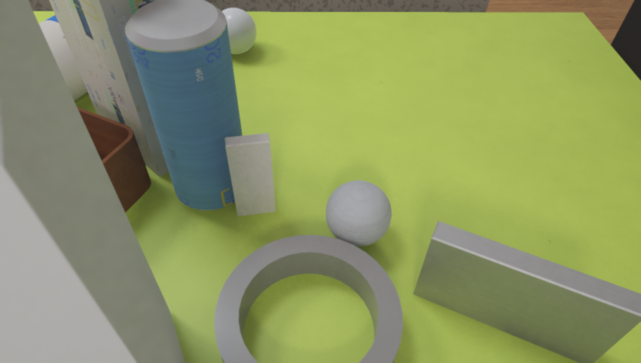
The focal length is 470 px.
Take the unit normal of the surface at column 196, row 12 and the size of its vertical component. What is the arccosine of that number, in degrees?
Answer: 0
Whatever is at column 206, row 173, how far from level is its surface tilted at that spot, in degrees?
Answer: 90
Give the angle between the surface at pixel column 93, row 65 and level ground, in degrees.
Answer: 90
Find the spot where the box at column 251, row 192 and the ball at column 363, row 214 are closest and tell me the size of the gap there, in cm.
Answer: 3.7
